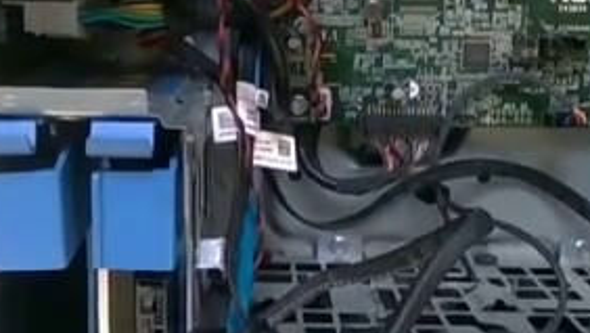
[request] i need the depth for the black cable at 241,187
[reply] around 28.2 cm
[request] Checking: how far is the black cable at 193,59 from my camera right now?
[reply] around 29.3 cm
